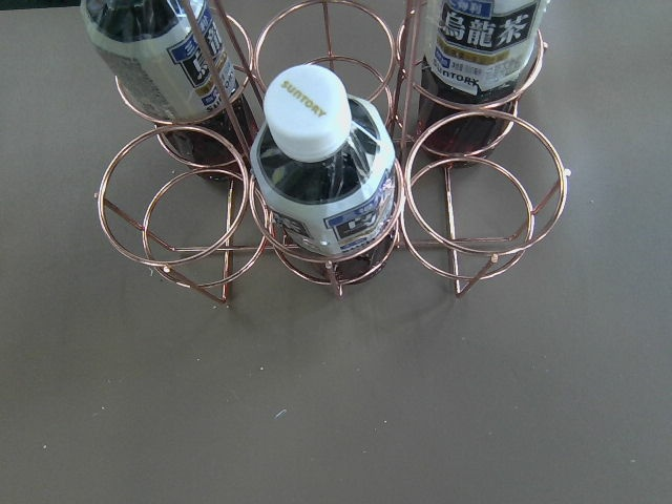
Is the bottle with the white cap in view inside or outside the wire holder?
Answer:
Inside
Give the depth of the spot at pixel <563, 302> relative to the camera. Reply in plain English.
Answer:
Approximately 36.0cm.
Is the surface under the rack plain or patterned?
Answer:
Plain
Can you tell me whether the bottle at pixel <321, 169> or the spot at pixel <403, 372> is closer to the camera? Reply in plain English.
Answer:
The bottle at pixel <321, 169>, it seems.
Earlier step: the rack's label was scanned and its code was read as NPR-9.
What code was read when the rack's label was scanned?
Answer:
NPR-9
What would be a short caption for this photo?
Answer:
Bottled drinks in a wire rack
